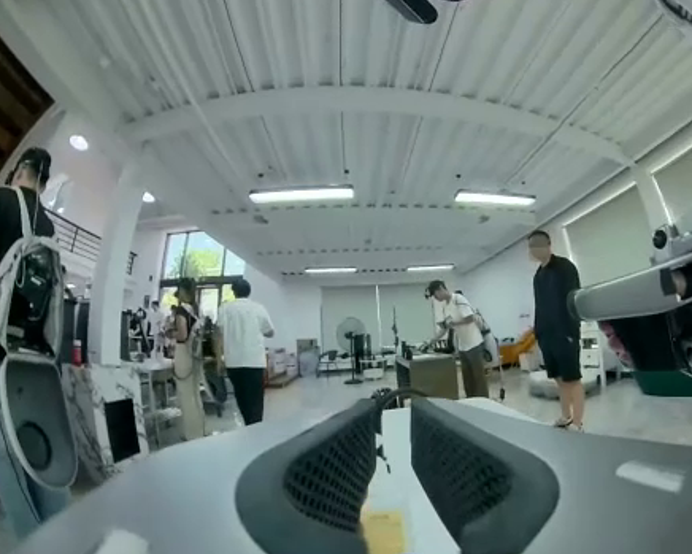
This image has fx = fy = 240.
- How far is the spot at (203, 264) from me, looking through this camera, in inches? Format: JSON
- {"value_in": 252.8}
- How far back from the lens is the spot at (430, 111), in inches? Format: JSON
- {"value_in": 63.4}
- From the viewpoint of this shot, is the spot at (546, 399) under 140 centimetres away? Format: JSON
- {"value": false}
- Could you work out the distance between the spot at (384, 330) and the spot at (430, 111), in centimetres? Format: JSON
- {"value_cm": 424.1}
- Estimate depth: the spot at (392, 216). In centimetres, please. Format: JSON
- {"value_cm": 368.6}
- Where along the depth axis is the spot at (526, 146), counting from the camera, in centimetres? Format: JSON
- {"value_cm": 198.9}
